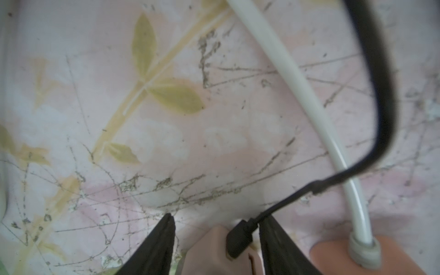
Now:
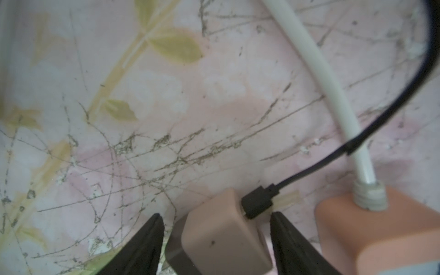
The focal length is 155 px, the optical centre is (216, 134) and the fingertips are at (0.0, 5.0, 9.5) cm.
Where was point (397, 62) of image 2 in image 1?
[413, 123]
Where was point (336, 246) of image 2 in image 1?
out of view
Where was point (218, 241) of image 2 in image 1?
out of view
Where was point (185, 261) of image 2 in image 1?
out of view
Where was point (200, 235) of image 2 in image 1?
out of view
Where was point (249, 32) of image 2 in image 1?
[253, 86]
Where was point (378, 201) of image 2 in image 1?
[372, 261]
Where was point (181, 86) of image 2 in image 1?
[181, 134]
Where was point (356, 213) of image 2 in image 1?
[349, 264]
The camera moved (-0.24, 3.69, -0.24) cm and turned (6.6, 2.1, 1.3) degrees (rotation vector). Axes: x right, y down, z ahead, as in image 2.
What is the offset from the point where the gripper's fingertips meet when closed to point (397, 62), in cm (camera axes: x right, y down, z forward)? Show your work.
In image 1: (413, 123)
Lens distortion: small
With the camera's turn undone = (413, 123) rotated by (-6.6, -2.1, -1.3) degrees = (398, 137)
Parallax in y = 137 − 62 = 75 px
Pixels from centre = 137 − 134 = 3 px
Depth = (focal length × move down − pixels from centre × move ahead) ÷ parallax = (155 × 3.69 − 3 × (-0.24)) ÷ 75 = (571.95 − (-0.72)) ÷ 75 = 572.67 ÷ 75 = 7.6 cm
Right of the camera ≈ 9.0 cm
Down from the camera ≈ -3.3 cm
From the fingertips = (right, down, depth) − fingertips = (9.0, -3.3, 7.6) − (0.0, 5.0, 9.5) = (9.0, -8.3, -1.9) cm
Between the fingers? no
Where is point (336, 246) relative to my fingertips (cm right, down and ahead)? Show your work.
In image 1: out of view, so can't triangulate
Estimated depth ≈ 8.1 cm
Right of the camera ≈ 6.3 cm
Down from the camera ≈ 5.5 cm
From the fingertips = (right, down, depth) − fingertips = (6.3, 5.5, 8.1) − (0.0, 5.0, 9.5) = (6.3, 0.5, -1.4) cm
Between the fingers? no
